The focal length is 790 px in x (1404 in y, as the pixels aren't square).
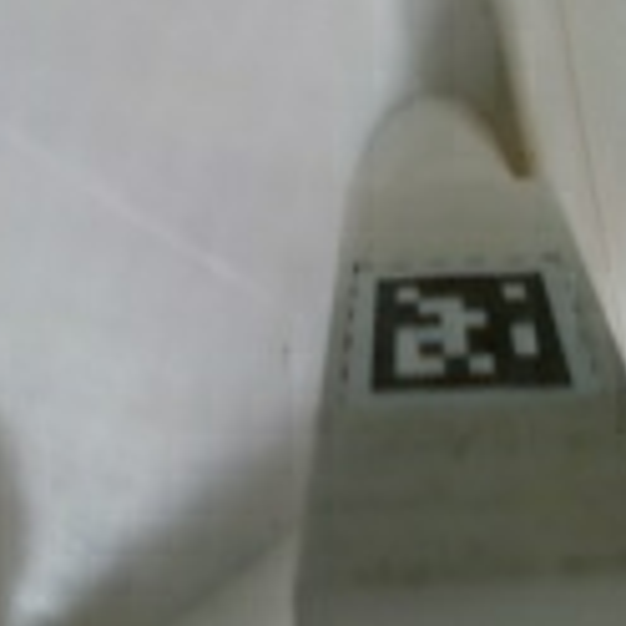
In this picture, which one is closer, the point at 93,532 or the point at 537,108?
the point at 537,108

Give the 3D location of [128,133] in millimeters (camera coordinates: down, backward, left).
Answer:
(-18, -147, 32)

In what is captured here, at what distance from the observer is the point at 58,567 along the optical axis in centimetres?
16.4

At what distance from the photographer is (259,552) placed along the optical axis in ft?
0.529

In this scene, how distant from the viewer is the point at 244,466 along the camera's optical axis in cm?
15.8

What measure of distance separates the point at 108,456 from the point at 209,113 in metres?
0.043

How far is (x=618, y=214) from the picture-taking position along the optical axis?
0.393ft

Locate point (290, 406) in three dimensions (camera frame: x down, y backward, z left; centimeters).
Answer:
(1.0, -15.5, 0.4)

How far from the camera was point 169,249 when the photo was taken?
15.1 centimetres

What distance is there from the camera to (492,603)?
0.057 metres

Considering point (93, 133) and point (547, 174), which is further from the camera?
point (93, 133)

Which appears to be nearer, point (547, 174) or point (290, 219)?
point (547, 174)

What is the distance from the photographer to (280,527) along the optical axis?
0.159 m

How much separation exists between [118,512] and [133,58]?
1.96 inches

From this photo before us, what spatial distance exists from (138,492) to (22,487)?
22 mm

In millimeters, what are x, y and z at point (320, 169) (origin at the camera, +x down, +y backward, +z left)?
(-15, -147, -1)

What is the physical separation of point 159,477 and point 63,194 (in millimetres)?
34

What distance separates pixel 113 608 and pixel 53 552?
0.013 metres

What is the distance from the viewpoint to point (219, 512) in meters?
0.160

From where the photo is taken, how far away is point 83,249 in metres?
0.152
